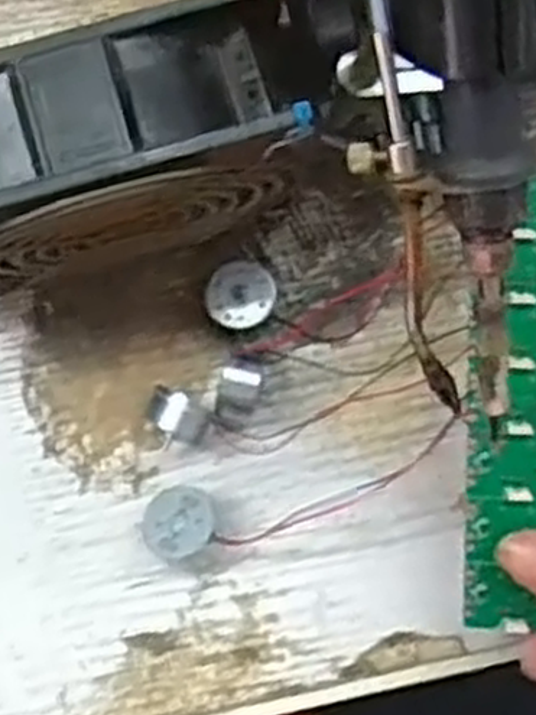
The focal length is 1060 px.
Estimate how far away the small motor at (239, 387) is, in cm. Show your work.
Edges: (239, 358), (239, 423)
Actual size ≈ 2.2 cm
Size in pixels = 423 - 358 = 65 px
Depth = focal length * actual size / size in pixels = 1060 * 2.2 / 65 = 35.9 cm
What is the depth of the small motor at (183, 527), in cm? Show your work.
Edges: (178, 485), (178, 561)
Actual size ≈ 2.5 cm
Size in pixels = 561 - 485 = 76 px
Depth = focal length * actual size / size in pixels = 1060 * 2.5 / 76 = 34.9 cm
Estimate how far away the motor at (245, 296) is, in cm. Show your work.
Edges: (203, 295), (278, 295)
Actual size ≈ 2.6 cm
Size in pixels = 278 - 203 = 75 px
Depth = focal length * actual size / size in pixels = 1060 * 2.6 / 75 = 36.7 cm
